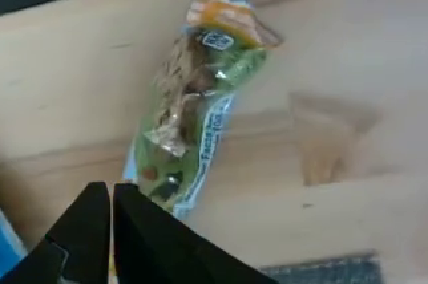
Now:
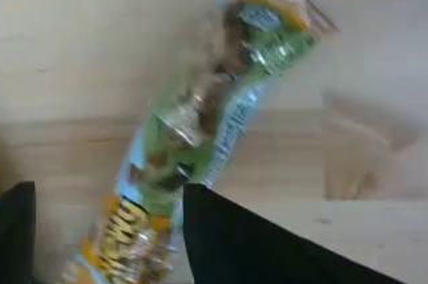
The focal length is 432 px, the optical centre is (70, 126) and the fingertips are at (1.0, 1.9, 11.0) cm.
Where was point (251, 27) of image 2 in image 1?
[211, 49]
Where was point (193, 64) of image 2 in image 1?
[167, 87]
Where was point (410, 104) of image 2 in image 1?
[363, 94]
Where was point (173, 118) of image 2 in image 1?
[157, 136]
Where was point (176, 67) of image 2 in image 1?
[154, 90]
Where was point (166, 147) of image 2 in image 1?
[155, 162]
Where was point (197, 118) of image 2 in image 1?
[178, 133]
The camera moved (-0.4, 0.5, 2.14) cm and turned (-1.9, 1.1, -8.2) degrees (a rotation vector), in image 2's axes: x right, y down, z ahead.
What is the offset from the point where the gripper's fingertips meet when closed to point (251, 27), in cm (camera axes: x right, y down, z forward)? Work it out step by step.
Same point in image 1: (211, 49)
Lens distortion: small
Without the rotation = (211, 49) rotated by (1.9, -1.1, 8.2) degrees = (213, 55)
Shift in x = 213 − 251 = -38 px
Pixels from centre = 213 − 70 = 143 px
Depth = (focal length × move right − pixels from centre × move ahead) ÷ shift = (432 × (-0.4) − 143 × 2.14) ÷ (-38) = (-172.8 − 306.02) ÷ (-38) = -478.82 ÷ (-38) = 12.6 cm
Right of the camera = (x − centre x) × depth ÷ focal length = (251 − 70) × 12.6 ÷ 432 = 5.3 cm
Down from the camera = (y − centre y) × depth ÷ focal length = (27 − 126) × 12.6 ÷ 432 = -2.9 cm
Offset = (right, down, depth) − fingertips = (5.3, -2.9, 12.6) − (1.0, 1.9, 11.0) = (4.3, -4.8, 1.6) cm
Between the fingers? no
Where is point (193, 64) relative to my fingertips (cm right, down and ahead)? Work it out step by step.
Same point in image 1: (167, 87)
Lens distortion: small
Without the rotation = (167, 87) rotated by (1.9, -1.1, 8.2) degrees = (164, 86)
Shift in x = 164 − 193 = -29 px
Pixels from centre = 164 − 70 = 94 px
Depth = (focal length × move right − pixels from centre × move ahead) ÷ shift = (432 × (-0.4) − 94 × 2.14) ÷ (-29) = (-172.8 − 201.16) ÷ (-29) = -373.96 ÷ (-29) = 12.9 cm
Right of the camera = (x − centre x) × depth ÷ focal length = (193 − 70) × 12.9 ÷ 432 = 3.7 cm
Down from the camera = (y − centre y) × depth ÷ focal length = (64 − 126) × 12.9 ÷ 432 = -1.9 cm
Offset = (right, down, depth) − fingertips = (3.7, -1.9, 12.9) − (1.0, 1.9, 11.0) = (2.7, -3.8, 1.9) cm
Between the fingers? no
